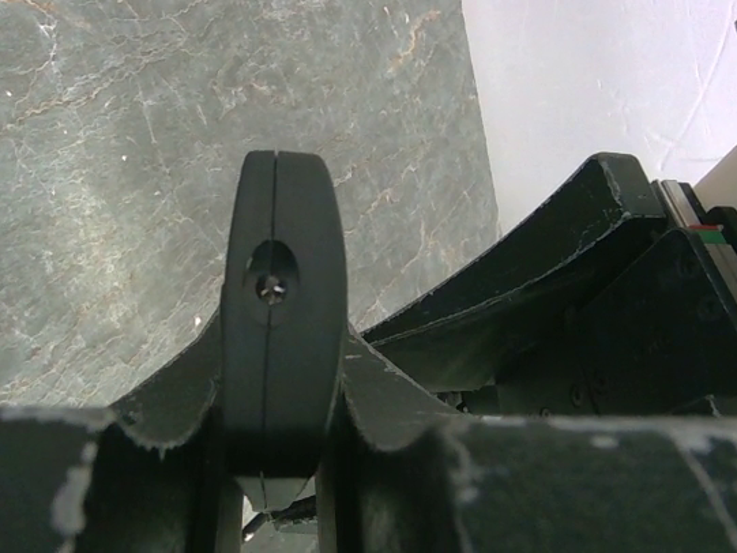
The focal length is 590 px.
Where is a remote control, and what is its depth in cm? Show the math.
Pixel: (284, 211)
Endpoints: (221, 328), (342, 333)
Size in the image = sqrt((342 - 221)^2 + (333 - 328)^2) = 121 px
Real size ≈ 1.3 cm
Distance from the camera = focal length * real size / size in the image = 590 * 1.3 / 121 = 6.3 cm
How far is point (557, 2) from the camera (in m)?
0.735
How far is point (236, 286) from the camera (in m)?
0.062
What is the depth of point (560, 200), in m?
0.147
